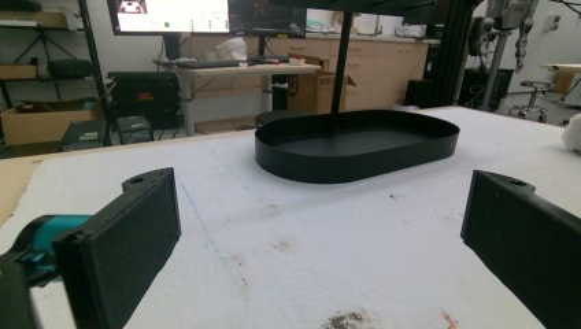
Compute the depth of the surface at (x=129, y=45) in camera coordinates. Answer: 101.9 in, roughly.
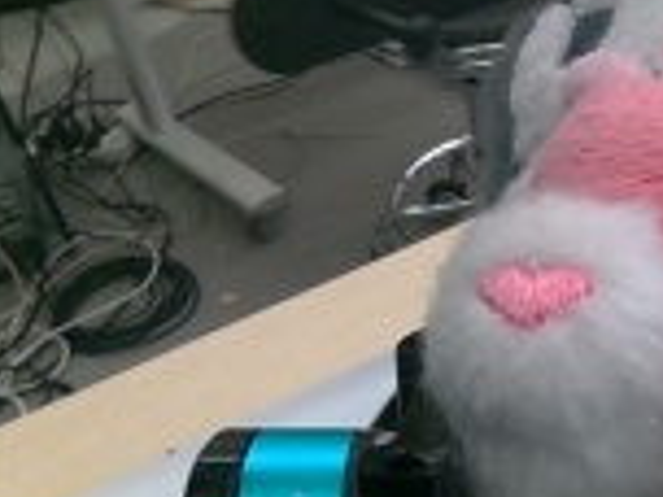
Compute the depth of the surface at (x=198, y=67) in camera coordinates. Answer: 90.1 in, roughly.
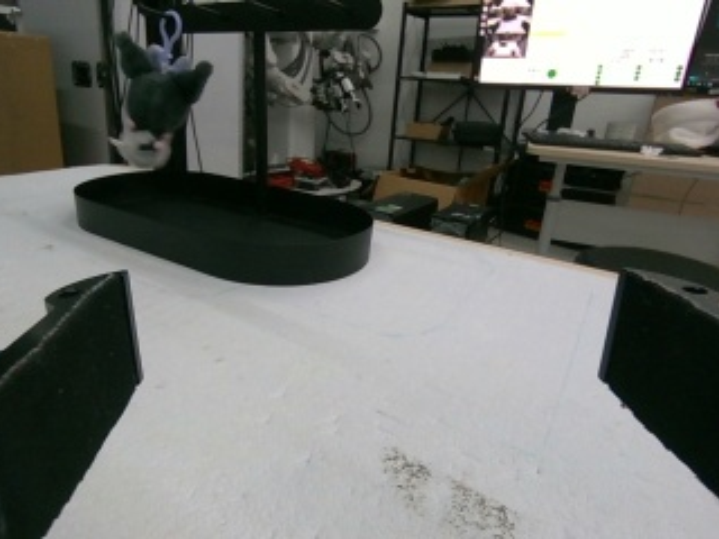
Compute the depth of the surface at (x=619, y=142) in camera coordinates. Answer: 56.4 in, roughly.
